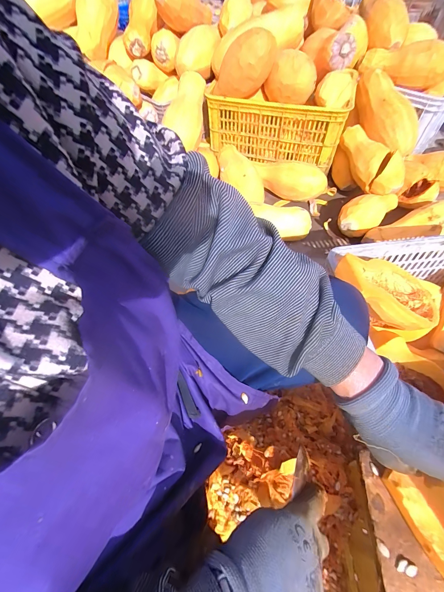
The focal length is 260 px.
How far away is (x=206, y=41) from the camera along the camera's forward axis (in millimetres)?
1003

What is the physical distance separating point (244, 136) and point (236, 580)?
3.977 ft

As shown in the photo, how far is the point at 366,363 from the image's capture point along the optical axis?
24.0 cm

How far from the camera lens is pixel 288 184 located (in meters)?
0.991

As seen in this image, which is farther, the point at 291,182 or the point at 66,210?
the point at 291,182

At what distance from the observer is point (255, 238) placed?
8.65 inches

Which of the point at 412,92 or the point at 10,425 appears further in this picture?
the point at 412,92

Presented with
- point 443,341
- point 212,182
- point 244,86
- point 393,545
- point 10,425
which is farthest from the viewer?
point 244,86

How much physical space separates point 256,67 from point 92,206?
98.1 cm

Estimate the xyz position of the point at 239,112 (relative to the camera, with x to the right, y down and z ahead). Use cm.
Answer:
(6.4, -68.6, 97.1)

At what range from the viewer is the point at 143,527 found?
0.240 meters

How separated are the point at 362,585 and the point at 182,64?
1.490 metres

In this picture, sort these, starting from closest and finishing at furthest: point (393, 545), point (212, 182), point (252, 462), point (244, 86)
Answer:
point (212, 182)
point (393, 545)
point (252, 462)
point (244, 86)

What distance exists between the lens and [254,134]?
1032mm

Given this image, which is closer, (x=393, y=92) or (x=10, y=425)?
(x=10, y=425)

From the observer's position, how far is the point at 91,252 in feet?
0.451

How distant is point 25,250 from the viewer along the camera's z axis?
4.83 inches

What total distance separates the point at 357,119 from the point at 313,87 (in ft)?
0.747

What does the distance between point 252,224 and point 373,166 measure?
928 millimetres

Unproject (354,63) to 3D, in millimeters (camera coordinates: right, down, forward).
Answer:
(581, -1016, 1136)

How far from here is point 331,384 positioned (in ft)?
0.798

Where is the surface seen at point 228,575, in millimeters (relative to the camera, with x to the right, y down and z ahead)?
(4, 205, 190)

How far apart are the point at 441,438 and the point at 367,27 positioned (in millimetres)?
1556
